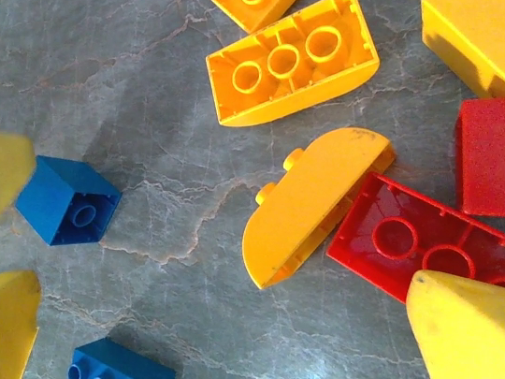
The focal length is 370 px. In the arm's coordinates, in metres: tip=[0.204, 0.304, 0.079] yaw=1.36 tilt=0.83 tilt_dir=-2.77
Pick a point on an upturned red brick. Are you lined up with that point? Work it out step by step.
Upturned red brick: at (421, 239)
Where the gripper would land, going straight down: (274, 275)
Gap right in the picture ≈ 0.043 m
Gap up in the picture ≈ 0.012 m
Picture right, in the arm's axes = (cos(yaw), sin(yaw)) = (cos(1.36), sin(1.36)) = (0.209, 0.978)
Picture up, in the arm's axes = (-sin(yaw), cos(yaw)) = (-0.978, 0.209)
Move = gap right · picture right + gap up · picture up = 0.043 · (0.209, 0.978) + 0.012 · (-0.978, 0.209) = (-0.003, 0.045) m
New position = tip + move = (0.204, 0.304) + (-0.003, 0.045) = (0.201, 0.349) m
Distance to move = √((-0.003)² + 0.045²) = 0.045 m
Lined up (within 0.02 m)? 0.045 ≥ 0.02, so no
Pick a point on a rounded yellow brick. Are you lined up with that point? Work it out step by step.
Rounded yellow brick: at (313, 201)
Where the gripper would land, going straight down: (274, 275)
Gap right in the picture ≈ 0.014 m
Gap up in the picture ≈ 0.024 m
Picture right, in the arm's axes = (cos(yaw), sin(yaw)) = (cos(1.36), sin(1.36)) = (0.209, 0.978)
Picture up, in the arm's axes = (-sin(yaw), cos(yaw)) = (-0.978, 0.209)
Move = gap right · picture right + gap up · picture up = 0.014 · (0.209, 0.978) + 0.024 · (-0.978, 0.209) = (-0.021, 0.019) m
New position = tip + move = (0.204, 0.304) + (-0.021, 0.019) = (0.183, 0.323) m
Distance to move = √((-0.021)² + 0.019²) = 0.028 m
Lined up (within 0.02 m)? 0.028 ≥ 0.02, so no
